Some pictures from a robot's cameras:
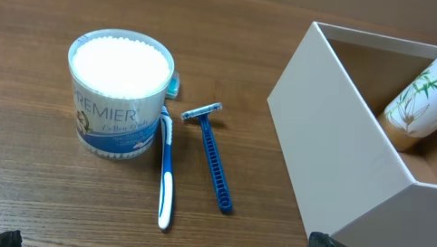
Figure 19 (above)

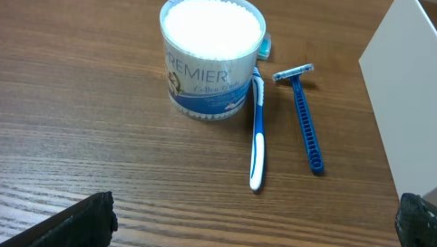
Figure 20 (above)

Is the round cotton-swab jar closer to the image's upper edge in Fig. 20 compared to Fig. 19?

yes

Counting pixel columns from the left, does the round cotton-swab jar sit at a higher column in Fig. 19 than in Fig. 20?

no

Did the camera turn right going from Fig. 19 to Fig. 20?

no

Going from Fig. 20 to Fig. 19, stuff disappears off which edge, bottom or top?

bottom

